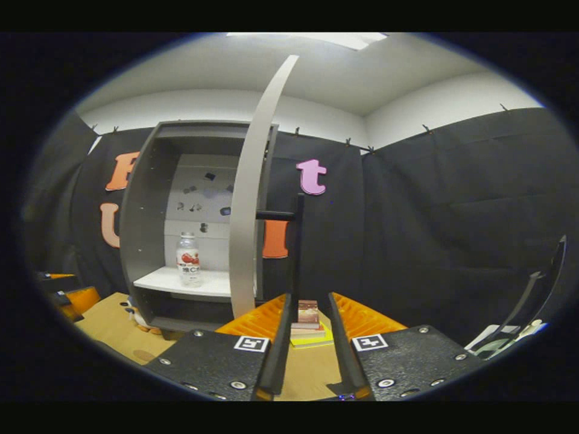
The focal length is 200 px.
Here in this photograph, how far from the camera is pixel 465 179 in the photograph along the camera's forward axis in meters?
0.64

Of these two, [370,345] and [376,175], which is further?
[376,175]

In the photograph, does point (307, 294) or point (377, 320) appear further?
point (307, 294)

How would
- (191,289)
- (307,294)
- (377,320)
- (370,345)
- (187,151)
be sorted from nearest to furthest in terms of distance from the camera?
1. (370,345)
2. (377,320)
3. (191,289)
4. (187,151)
5. (307,294)

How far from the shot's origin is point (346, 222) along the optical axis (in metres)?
1.21

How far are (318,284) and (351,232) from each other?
0.45 meters

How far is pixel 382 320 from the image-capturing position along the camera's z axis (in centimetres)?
8.2

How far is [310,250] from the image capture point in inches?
42.87

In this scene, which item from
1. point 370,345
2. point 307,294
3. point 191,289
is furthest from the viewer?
point 307,294

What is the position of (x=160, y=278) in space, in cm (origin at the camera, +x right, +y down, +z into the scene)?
(-48.2, 25.0, 55.7)

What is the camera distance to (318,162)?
118.4 centimetres

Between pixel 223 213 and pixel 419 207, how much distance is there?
104.2 centimetres

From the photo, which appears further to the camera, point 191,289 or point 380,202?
point 380,202

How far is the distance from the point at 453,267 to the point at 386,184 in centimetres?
75.4

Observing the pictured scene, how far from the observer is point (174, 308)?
0.66m

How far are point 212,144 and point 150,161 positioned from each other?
0.918ft

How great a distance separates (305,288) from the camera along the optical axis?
1.05 meters

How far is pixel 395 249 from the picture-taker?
1009 millimetres

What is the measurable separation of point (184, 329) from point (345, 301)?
704 mm

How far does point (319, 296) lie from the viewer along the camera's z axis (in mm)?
1084

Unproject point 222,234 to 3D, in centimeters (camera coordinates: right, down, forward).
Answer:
(-31.2, 9.1, 84.6)

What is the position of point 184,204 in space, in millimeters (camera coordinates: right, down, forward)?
(-498, -71, 808)

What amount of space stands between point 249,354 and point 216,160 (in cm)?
97.3
